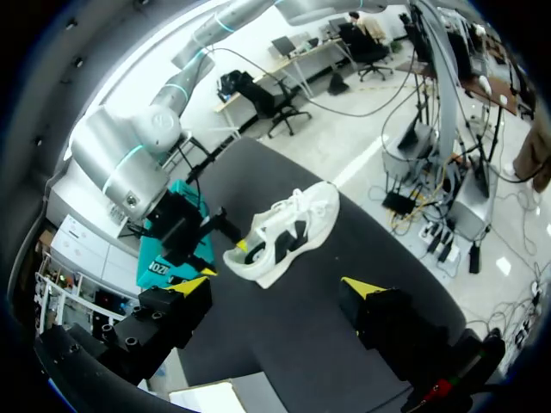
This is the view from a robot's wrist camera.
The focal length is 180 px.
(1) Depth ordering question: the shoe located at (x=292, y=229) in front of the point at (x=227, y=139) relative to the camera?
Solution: yes
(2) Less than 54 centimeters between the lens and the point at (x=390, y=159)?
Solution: no
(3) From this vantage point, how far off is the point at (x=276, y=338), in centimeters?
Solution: 31 centimeters or so.
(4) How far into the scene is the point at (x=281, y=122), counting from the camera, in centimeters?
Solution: I'd say 257 centimeters.
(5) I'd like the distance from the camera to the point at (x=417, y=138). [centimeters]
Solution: Approximately 81 centimeters.
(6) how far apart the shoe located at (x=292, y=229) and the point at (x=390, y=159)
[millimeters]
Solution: I'd say 884 millimeters.
